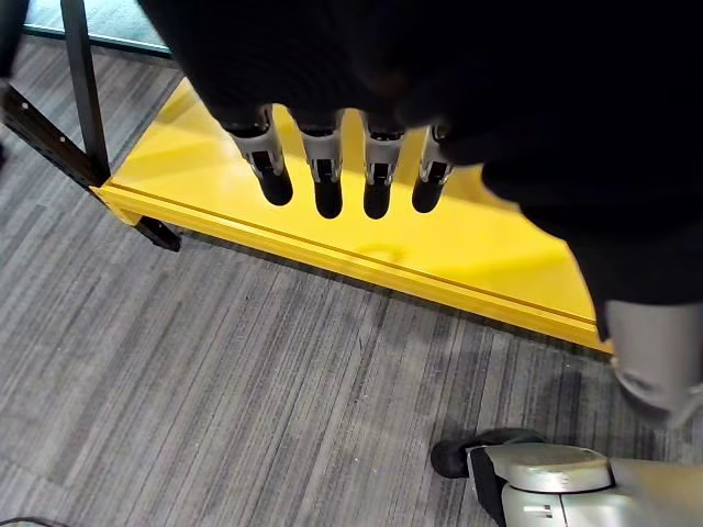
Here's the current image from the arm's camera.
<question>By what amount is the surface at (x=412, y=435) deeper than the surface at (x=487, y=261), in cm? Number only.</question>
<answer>13.9</answer>
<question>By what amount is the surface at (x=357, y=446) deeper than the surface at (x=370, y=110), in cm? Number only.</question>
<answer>46.0</answer>
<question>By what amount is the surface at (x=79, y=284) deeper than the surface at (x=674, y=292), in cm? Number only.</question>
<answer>58.3</answer>
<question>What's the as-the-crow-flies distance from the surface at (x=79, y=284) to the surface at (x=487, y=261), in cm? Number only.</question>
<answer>72.3</answer>
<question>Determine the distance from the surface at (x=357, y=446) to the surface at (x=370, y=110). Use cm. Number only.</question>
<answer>54.5</answer>
